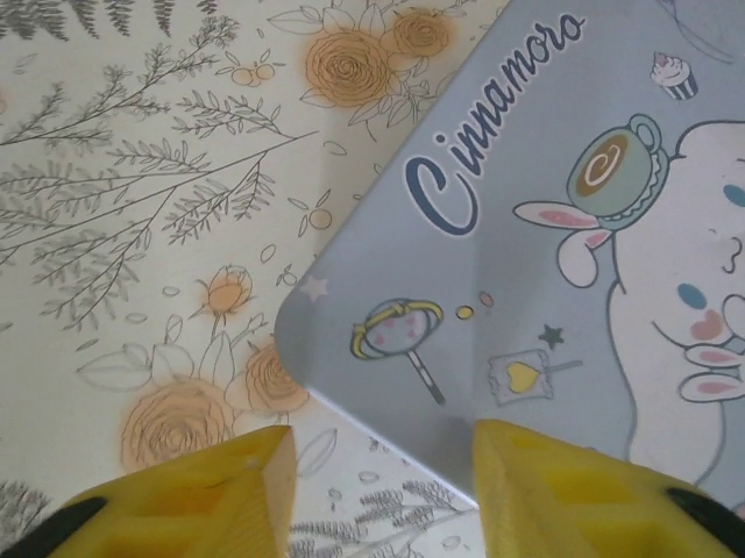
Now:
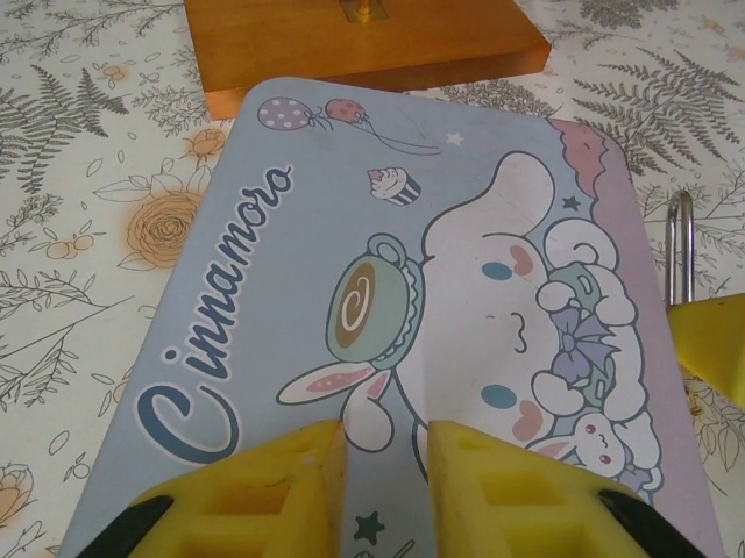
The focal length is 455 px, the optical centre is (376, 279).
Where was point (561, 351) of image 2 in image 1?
out of view
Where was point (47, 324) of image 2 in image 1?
[242, 148]
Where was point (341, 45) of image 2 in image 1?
out of view
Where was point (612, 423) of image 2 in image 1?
out of view
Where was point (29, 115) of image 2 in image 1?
out of view
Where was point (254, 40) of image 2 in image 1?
out of view
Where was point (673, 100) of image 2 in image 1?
out of view
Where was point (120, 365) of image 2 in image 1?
[312, 194]
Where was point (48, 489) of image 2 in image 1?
[264, 290]
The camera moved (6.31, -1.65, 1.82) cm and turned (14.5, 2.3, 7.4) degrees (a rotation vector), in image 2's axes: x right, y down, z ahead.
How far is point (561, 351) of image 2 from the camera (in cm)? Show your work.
Same point in image 1: out of view, so can't triangulate
Estimated depth ~ 11.2 cm
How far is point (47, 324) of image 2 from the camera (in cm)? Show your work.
Same point in image 1: (242, 148)
Lens distortion: small
With the camera's turn undone = (242, 148) rotated by (-14.5, -2.3, -7.4) degrees = (219, 284)
Parallax in x = 219 - 47 = 172 px
Pixels from centre = 219 - 376 = -157 px
Depth = (focal length * move right - pixels from centre * move ahead) / parallax = (455 * 6.31 - (-157) * 1.82) / 172 = (2871.05 - (-285.74)) / 172 = 3156.79 / 172 = 18.4 cm
